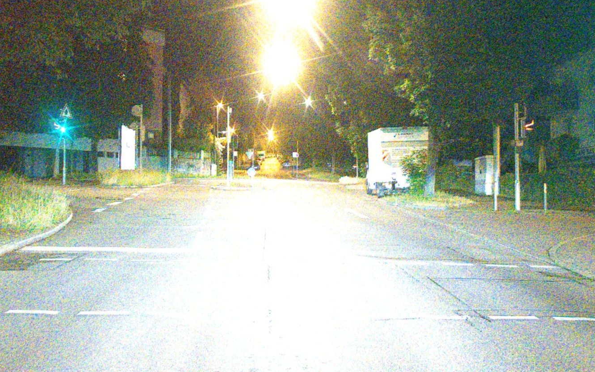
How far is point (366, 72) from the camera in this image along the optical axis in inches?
1694

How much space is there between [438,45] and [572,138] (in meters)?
21.9

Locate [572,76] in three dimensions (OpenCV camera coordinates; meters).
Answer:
(17.24, -6.56, 45.16)

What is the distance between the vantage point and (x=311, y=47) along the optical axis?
45.1 m

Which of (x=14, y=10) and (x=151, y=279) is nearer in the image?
(x=151, y=279)

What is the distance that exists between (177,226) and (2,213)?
3874 mm

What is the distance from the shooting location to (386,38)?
30.2 metres

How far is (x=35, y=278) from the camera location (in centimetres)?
953

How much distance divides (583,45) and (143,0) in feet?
101

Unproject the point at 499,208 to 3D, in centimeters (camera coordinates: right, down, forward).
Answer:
(680, 70, 2436)

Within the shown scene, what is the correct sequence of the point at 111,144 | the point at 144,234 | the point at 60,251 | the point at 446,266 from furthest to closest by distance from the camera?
1. the point at 111,144
2. the point at 144,234
3. the point at 60,251
4. the point at 446,266

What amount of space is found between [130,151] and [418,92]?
34.8 m

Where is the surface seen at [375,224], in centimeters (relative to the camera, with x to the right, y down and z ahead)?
(203, 94, 1881)

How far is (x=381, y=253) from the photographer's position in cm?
1266

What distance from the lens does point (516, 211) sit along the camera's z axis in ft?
74.7

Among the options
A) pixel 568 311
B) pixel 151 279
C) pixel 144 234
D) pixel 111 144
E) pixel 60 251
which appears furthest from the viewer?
pixel 111 144

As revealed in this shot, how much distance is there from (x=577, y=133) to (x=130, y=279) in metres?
40.2

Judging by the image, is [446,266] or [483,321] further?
[446,266]

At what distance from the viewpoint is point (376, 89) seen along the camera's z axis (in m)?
42.7

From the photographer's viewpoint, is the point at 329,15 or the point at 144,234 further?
the point at 329,15

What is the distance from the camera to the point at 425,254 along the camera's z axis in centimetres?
1259

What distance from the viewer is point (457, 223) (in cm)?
1920

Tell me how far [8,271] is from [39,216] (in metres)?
5.03
